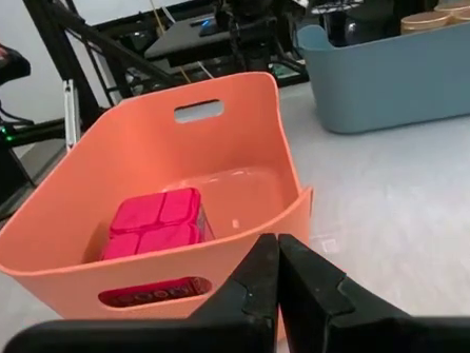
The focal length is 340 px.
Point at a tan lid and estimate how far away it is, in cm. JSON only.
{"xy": [425, 20], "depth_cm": 43.8}
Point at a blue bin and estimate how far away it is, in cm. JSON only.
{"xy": [434, 74], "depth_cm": 38.8}
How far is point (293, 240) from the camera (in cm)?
9.9
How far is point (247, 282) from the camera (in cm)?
7.1
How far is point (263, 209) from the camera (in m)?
0.36
